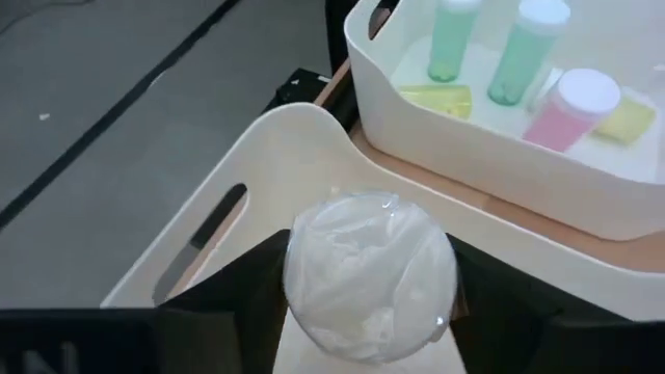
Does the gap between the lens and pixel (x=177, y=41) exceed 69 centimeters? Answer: Yes
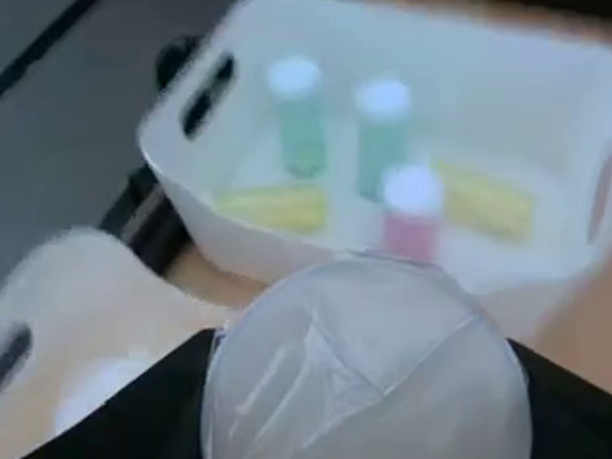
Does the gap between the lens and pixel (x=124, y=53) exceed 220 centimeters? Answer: No
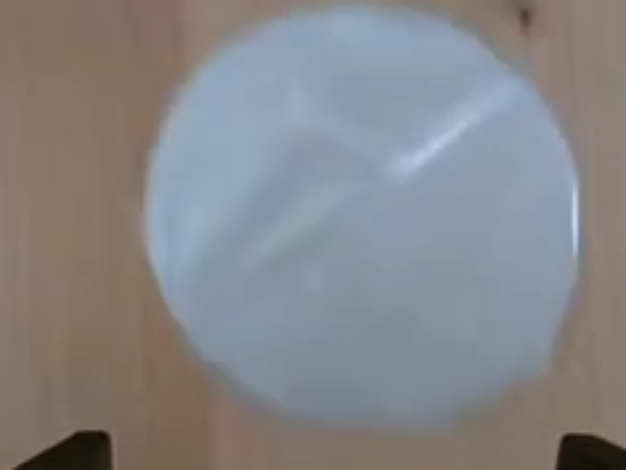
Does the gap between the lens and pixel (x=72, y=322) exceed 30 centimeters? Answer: No
